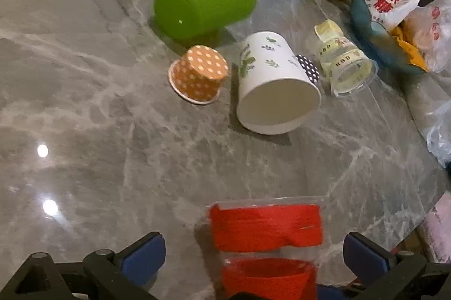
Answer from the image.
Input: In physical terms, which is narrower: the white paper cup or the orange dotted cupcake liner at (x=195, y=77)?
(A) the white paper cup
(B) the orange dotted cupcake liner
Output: B
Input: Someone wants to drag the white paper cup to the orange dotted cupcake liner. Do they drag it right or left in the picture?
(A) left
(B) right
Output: A
